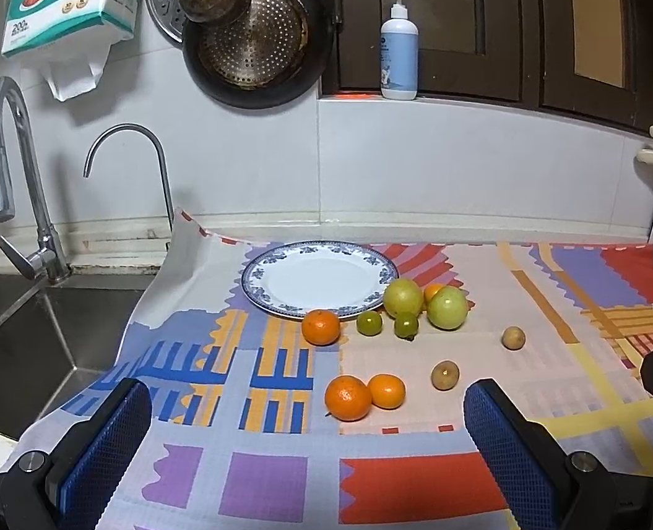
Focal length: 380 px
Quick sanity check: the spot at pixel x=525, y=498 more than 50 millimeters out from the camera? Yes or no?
Yes.
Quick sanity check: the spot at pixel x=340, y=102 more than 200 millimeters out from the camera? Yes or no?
Yes.
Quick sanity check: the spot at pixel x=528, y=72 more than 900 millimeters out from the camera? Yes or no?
No.
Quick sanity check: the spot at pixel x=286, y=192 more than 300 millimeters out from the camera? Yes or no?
Yes.
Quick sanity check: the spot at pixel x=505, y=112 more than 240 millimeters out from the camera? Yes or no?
Yes.
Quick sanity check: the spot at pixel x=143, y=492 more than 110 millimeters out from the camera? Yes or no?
Yes.
